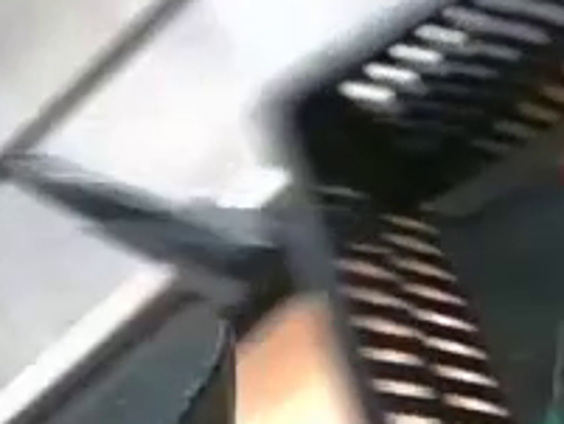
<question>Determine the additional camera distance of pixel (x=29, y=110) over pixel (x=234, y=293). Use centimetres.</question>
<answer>170.8</answer>
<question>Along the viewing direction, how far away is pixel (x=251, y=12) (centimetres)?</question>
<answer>165.0</answer>
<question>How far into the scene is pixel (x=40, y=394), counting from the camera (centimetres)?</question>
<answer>26.0</answer>
